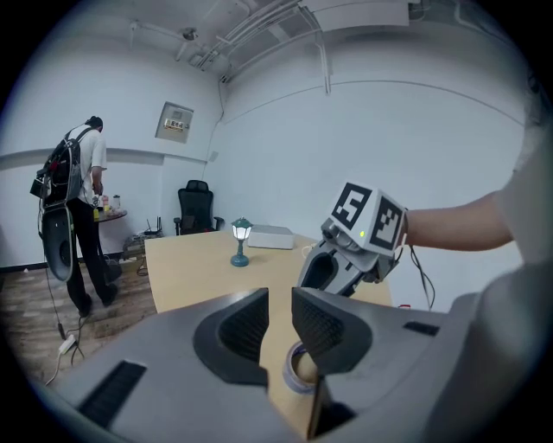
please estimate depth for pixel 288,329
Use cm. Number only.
25.0

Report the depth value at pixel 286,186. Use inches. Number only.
45.2

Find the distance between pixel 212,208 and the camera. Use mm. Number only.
1957

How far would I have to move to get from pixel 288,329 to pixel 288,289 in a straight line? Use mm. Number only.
149

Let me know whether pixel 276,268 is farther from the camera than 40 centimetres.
yes

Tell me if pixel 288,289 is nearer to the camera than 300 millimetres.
no

